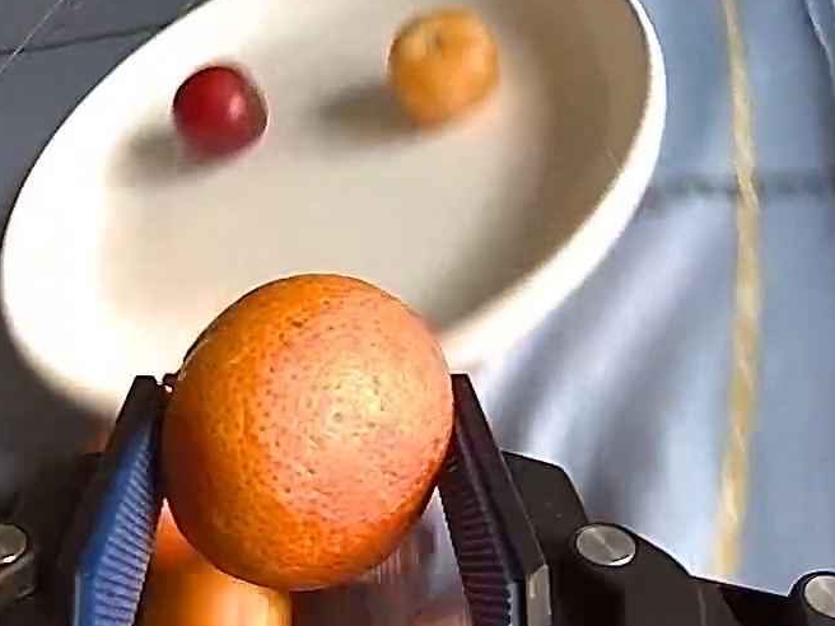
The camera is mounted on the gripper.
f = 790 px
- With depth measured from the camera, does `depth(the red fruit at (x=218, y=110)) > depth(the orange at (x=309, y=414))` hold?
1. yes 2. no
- 1.
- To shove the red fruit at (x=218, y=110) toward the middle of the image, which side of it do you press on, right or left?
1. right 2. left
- 2.
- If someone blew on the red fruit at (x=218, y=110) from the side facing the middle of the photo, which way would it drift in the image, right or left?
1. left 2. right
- 1.
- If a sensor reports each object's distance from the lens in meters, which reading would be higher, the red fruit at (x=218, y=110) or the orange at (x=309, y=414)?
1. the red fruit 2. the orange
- 1.
